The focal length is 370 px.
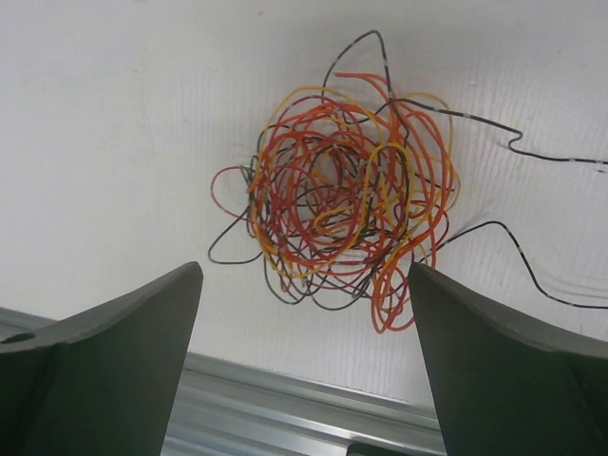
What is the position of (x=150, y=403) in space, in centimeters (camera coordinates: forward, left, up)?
(10.2, 4.4, -4.8)

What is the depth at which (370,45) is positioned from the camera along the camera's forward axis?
216 mm

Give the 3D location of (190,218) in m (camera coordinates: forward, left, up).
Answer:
(0.285, 0.091, 0.010)

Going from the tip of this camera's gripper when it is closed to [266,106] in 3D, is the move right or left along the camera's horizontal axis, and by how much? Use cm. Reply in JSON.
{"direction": "left", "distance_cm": 2.6}

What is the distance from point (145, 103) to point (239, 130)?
2.96 inches

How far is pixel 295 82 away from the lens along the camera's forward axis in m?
0.233

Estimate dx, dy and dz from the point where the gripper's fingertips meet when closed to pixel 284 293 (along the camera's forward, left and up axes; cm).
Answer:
(13.7, 1.7, -3.1)

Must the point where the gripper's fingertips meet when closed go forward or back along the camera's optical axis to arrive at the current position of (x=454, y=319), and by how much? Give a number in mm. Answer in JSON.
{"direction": "back", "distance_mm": 46}

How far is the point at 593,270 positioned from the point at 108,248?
352mm

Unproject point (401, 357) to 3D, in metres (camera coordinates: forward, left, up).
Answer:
(0.281, -0.070, -0.097)

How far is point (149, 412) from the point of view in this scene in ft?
0.334

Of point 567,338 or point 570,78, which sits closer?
point 567,338

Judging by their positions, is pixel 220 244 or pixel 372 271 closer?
pixel 372 271

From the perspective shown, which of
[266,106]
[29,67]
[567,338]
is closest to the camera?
[567,338]

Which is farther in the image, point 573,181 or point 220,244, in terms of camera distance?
point 220,244

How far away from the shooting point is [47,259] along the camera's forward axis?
1.095 ft

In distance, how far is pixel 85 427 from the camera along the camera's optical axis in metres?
0.073

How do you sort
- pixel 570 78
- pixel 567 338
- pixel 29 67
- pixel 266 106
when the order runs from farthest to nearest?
pixel 29 67, pixel 266 106, pixel 570 78, pixel 567 338

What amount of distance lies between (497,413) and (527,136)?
0.580 ft

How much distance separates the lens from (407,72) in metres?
0.214

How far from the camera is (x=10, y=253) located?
34.2cm

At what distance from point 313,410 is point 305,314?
91 millimetres

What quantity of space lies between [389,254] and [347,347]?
0.327ft

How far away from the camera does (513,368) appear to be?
0.244ft

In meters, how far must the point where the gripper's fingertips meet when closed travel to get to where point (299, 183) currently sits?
0.096

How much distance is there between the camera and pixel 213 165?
0.267m

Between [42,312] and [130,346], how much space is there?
1.131 ft
